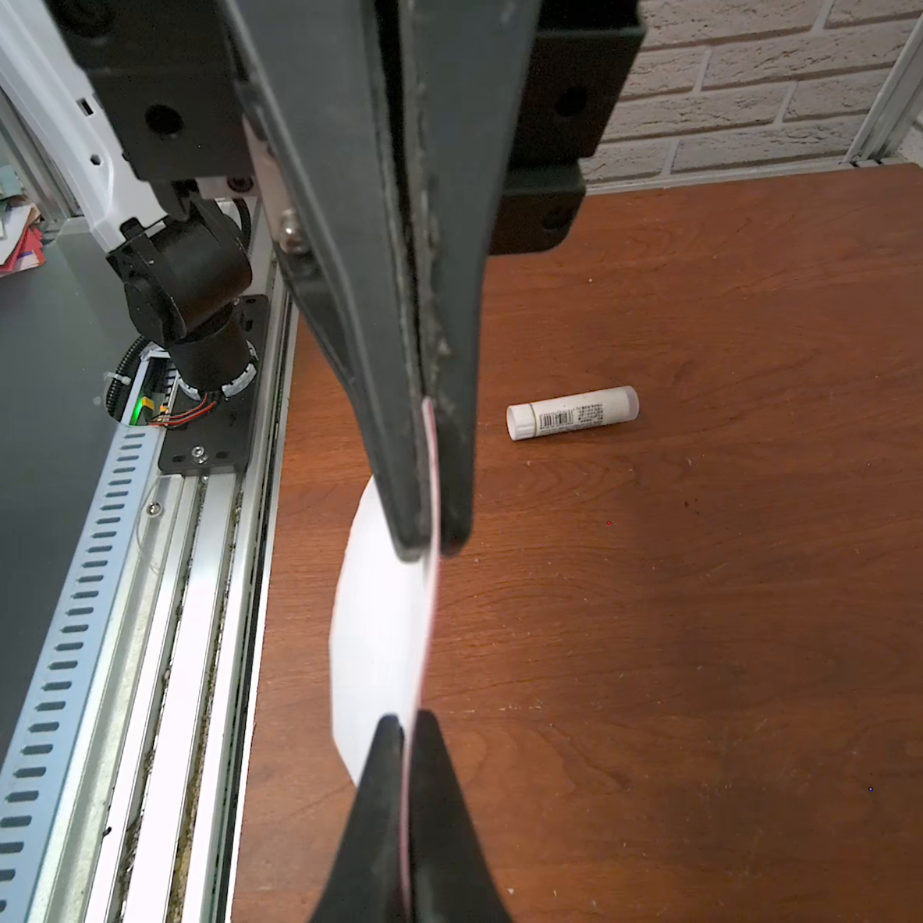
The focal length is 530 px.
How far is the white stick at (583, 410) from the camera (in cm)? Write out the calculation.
Real size: about 10.2 cm
Opposite edges: (507, 424), (638, 401)
Apparent size = sqrt((638 - 507)^2 + (424 - 401)^2) = 133 px
Distance from the camera = focal length * real size / apparent size = 530 * 10.2 / 133 = 40.6 cm
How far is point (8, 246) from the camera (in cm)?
58.9
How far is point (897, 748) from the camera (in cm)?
27.9
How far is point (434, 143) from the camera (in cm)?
6.9
